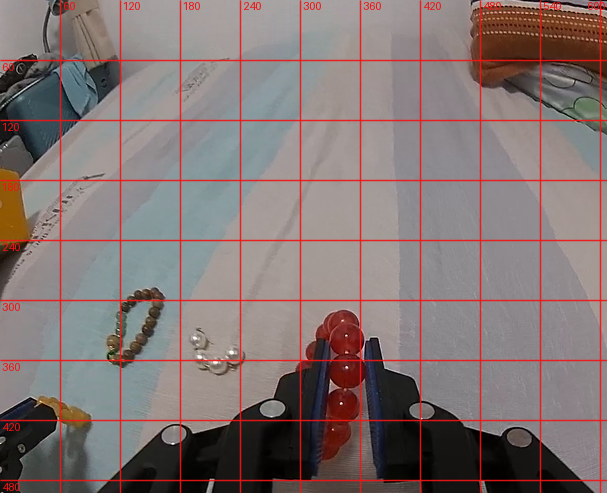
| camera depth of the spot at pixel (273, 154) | 38 centimeters |
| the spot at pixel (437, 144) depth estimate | 36 centimeters |
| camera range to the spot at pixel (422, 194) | 28 centimeters |
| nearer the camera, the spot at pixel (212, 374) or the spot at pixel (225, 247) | the spot at pixel (212, 374) |
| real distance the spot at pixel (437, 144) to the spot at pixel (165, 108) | 63 centimeters |
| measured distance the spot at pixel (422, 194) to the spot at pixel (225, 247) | 18 centimeters |
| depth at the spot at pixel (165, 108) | 68 centimeters |
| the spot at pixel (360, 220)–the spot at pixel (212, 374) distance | 17 centimeters |
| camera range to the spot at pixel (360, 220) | 26 centimeters |
